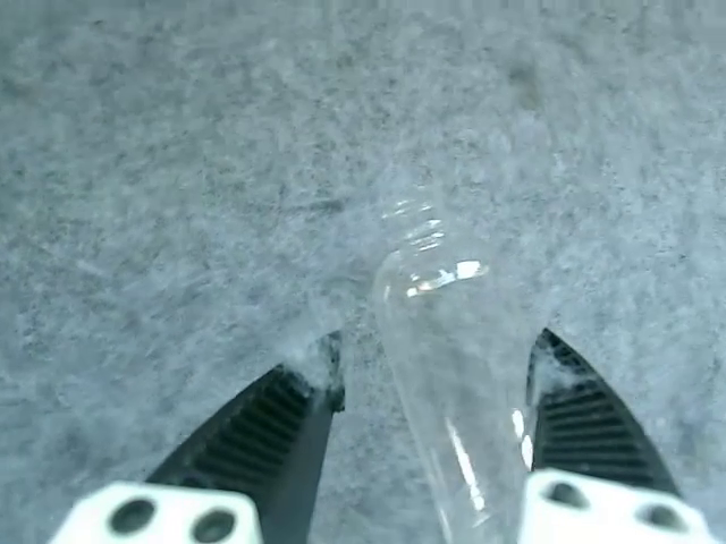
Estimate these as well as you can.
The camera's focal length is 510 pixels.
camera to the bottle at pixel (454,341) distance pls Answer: 173 millimetres
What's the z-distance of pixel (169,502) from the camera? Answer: 74 millimetres
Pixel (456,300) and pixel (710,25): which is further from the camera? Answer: pixel (710,25)
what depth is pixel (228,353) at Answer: 150 millimetres
